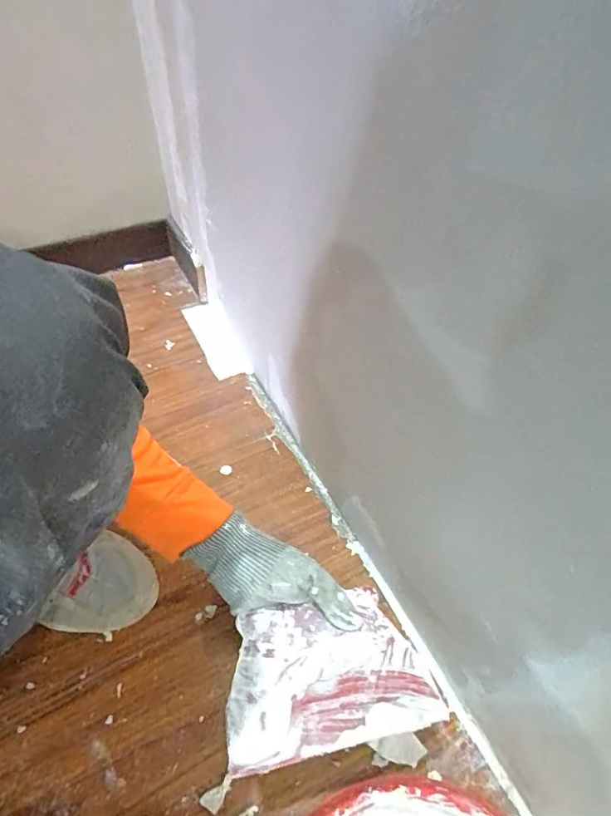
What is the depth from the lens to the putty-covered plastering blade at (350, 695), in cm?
40.4
